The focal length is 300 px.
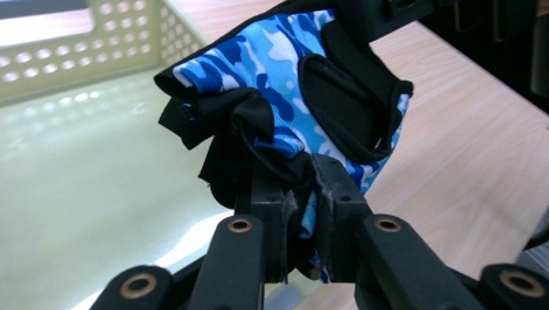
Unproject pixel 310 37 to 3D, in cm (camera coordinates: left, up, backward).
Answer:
(-1.3, 4.3, -10.9)

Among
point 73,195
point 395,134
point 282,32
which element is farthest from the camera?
point 73,195

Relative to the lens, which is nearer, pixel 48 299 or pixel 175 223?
pixel 48 299

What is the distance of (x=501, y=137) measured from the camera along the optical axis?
42.1cm

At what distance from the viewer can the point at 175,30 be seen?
289 mm

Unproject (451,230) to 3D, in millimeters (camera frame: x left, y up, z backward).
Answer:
(-180, -77, -301)

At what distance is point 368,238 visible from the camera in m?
0.065

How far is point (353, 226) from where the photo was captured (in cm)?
7.3

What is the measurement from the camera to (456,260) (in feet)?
0.924

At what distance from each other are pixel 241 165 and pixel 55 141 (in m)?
0.237

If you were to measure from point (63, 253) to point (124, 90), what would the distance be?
0.550 ft

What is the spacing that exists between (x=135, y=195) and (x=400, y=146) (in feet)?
0.962

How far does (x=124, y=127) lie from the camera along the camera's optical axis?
278mm

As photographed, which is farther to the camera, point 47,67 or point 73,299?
point 47,67

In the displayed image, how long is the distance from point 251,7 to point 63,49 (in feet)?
0.935

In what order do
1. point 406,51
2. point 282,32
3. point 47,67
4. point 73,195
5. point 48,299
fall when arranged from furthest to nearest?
point 406,51, point 47,67, point 73,195, point 48,299, point 282,32

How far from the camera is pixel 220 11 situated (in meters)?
0.435

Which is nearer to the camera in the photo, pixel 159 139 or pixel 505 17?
pixel 505 17

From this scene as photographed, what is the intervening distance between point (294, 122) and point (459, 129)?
0.400 m

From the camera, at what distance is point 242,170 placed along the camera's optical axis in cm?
9.7

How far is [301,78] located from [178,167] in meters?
0.199

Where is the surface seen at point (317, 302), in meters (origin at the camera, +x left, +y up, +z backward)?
(-0.033, -0.114, -0.227)

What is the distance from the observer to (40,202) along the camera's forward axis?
220 mm
